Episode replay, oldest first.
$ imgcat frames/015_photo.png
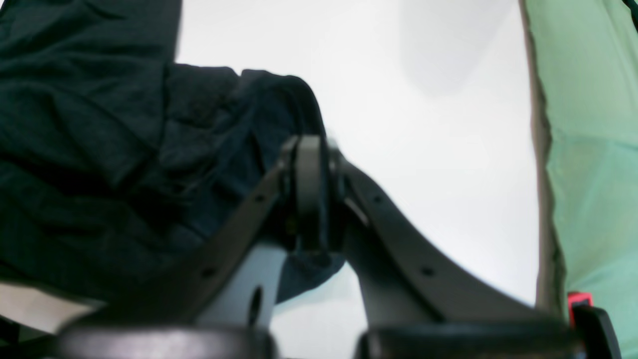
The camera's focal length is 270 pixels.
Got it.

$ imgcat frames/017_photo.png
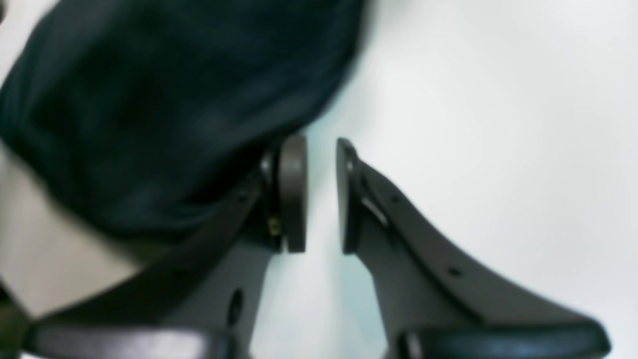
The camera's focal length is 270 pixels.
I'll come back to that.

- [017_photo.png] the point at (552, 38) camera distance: 14 cm
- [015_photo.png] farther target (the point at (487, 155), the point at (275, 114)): The point at (487, 155)
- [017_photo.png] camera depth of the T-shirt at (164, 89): 16 cm
